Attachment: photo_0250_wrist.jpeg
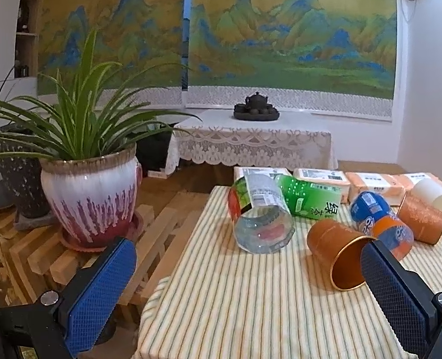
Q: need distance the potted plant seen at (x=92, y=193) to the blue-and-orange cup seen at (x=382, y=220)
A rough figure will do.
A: Around 39 centimetres.
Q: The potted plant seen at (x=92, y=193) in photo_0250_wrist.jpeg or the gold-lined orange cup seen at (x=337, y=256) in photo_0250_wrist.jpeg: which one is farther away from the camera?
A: The more distant is the potted plant.
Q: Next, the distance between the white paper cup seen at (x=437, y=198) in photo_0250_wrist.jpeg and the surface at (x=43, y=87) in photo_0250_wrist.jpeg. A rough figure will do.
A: I get 277 centimetres.
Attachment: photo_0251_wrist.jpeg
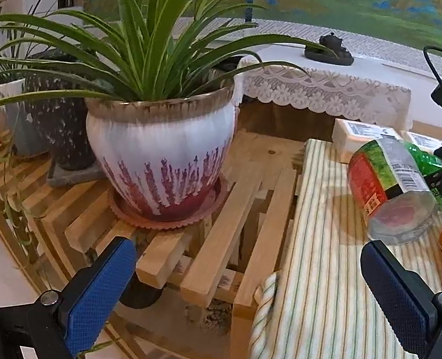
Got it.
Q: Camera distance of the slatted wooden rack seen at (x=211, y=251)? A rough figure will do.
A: 29 centimetres from the camera.
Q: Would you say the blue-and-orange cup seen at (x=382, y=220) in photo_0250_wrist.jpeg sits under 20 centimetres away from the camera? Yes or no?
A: no
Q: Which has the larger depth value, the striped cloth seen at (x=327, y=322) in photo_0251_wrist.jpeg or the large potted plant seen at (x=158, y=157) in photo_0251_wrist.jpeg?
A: The large potted plant is further away.
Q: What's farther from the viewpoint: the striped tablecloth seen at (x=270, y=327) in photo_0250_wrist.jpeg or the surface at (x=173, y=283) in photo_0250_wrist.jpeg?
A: The farther one is the surface at (x=173, y=283) in photo_0250_wrist.jpeg.
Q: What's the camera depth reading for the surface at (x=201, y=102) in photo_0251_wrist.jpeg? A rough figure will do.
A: It's roughly 23 centimetres from the lens.
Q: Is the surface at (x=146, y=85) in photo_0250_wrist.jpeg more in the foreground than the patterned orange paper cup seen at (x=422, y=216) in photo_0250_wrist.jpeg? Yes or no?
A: no
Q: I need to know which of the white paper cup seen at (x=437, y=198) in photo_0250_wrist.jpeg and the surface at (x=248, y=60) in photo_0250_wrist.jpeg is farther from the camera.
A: the surface at (x=248, y=60) in photo_0250_wrist.jpeg
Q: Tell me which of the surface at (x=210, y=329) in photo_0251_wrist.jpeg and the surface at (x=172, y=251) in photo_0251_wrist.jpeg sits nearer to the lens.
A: Going with the surface at (x=172, y=251) in photo_0251_wrist.jpeg.
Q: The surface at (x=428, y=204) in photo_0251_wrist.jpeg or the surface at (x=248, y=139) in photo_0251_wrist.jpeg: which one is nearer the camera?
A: The surface at (x=428, y=204) in photo_0251_wrist.jpeg, it seems.
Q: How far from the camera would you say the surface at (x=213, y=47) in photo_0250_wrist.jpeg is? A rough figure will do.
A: Close to 174 centimetres.
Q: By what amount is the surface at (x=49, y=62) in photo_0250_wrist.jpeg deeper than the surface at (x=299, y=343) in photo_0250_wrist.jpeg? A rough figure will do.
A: Close to 172 centimetres.
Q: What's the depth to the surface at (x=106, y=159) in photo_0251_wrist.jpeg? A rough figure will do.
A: It's about 25 centimetres away.
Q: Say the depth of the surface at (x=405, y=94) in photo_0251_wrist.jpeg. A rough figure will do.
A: 86 centimetres from the camera.
